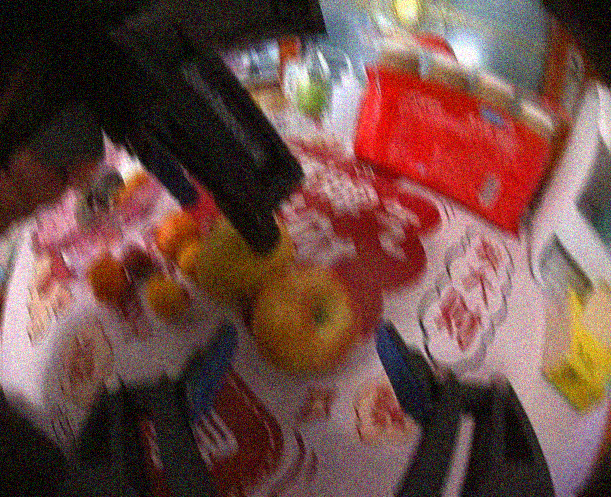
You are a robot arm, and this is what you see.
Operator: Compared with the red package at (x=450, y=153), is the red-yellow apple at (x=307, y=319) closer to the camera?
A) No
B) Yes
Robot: B
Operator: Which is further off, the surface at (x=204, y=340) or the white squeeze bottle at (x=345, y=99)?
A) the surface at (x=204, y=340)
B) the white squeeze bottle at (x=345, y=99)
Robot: B
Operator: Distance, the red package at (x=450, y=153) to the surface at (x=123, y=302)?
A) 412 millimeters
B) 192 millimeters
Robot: A
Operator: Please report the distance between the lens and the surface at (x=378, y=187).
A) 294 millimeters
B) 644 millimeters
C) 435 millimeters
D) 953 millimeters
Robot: A
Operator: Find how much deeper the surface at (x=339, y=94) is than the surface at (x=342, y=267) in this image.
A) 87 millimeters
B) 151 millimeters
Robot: B
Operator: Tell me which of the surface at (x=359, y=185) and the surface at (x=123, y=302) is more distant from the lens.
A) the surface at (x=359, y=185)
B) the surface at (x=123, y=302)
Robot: A
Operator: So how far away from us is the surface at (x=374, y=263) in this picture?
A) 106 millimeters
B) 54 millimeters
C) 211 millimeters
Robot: C
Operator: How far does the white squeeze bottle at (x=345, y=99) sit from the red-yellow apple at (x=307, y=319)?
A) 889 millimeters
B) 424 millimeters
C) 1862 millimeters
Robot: B
